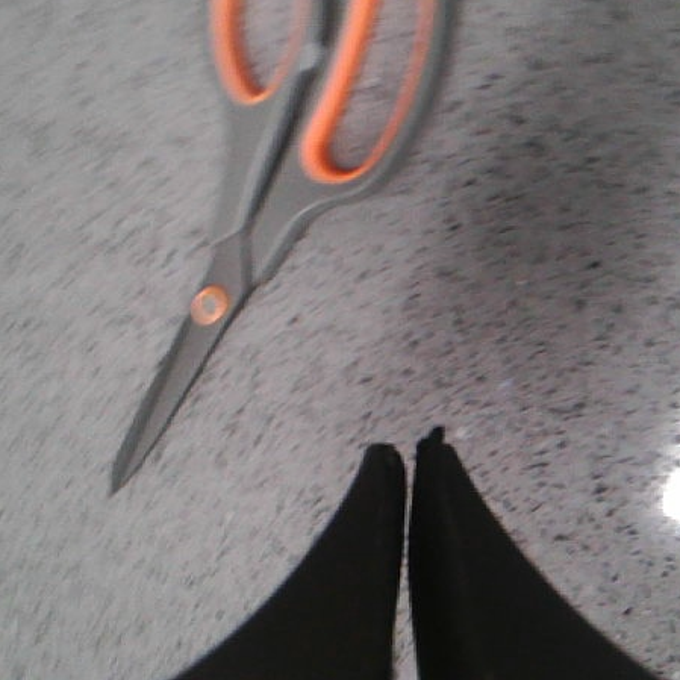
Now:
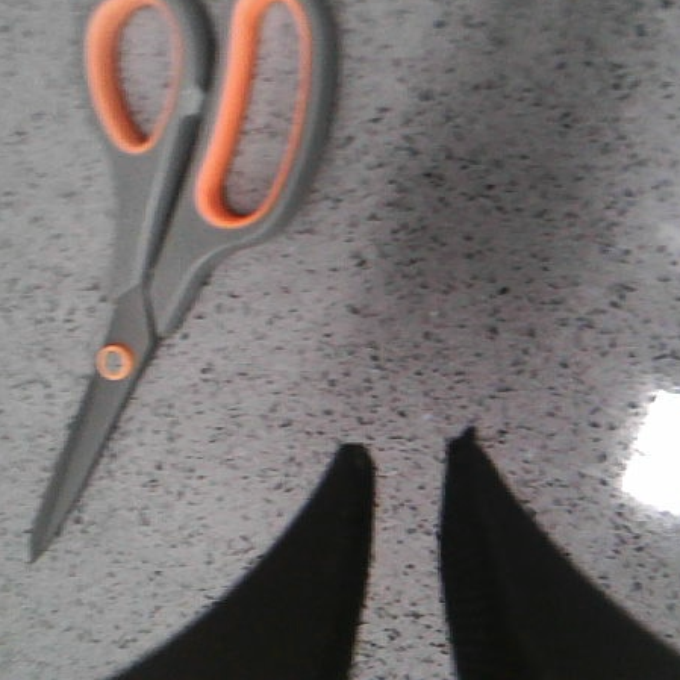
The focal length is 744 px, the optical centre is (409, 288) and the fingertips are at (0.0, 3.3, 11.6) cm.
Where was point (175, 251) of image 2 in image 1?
[277, 201]
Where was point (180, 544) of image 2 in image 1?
[254, 489]
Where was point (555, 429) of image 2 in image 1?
[634, 407]
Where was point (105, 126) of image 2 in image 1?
[222, 76]
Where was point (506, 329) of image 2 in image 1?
[593, 303]
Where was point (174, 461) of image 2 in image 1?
[255, 407]
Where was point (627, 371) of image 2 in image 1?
out of view
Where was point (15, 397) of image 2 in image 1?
[110, 334]
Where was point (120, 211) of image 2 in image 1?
[228, 159]
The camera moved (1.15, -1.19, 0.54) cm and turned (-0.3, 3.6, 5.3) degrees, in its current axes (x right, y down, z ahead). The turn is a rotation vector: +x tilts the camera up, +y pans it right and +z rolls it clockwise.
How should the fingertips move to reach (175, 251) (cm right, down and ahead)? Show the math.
Match in image 1: (277, 201)
Lens distortion: small
Corrected for the turn = (277, 201) rotated by (0.3, -3.6, -5.3) degrees = (220, 211)
Disparity in x = 220 - 175 = 45 px
Pixels from centre = 220 - 409 = -189 px
Depth = (focal length · move right - pixels from centre · move ahead) / disparity = (744 · 1.15 - (-189) · 0.54) / 45 = (855.6 - (-102.06)) / 45 = 957.66 / 45 = 21.3 cm
Right of the camera = (x - centre x) · depth / focal length = (175 - 409) · 21.3 / 744 = -6.7 cm
Down from the camera = (y - centre y) · depth / focal length = (251 - 288) · 21.3 / 744 = -1.1 cm
Offset = (right, down, depth) - fingertips = (-6.7, -1.1, 21.3) - (0.0, 3.3, 11.6) = (-6.7, -4.4, 9.7) cm
Would closing now pinch that exact spot? no
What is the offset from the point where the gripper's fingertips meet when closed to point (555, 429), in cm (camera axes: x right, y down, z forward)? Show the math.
Match in image 1: (634, 407)
Lens distortion: small
Corrected for the turn = (634, 407) rotated by (0.3, -3.6, -5.3) degrees = (593, 382)
Disparity in y = 382 - 429 = -47 px
Pixels from centre = 382 - 288 = 94 px
Depth = (focal length · move down - pixels from centre · move ahead) / disparity = (744 · (-1.19) - 94 · 0.54) / (-47) = (-885.36 - 50.76) / (-47) = -936.12 / (-47) = 19.9 cm
Right of the camera = (x - centre x) · depth / focal length = (555 - 409) · 19.9 / 744 = 3.9 cm
Down from the camera = (y - centre y) · depth / focal length = (429 - 288) · 19.9 / 744 = 3.8 cm
Offset = (right, down, depth) - fingertips = (3.9, 3.8, 19.9) - (0.0, 3.3, 11.6) = (3.9, 0.5, 8.3) cm
Would closing now pinch that exact spot? no
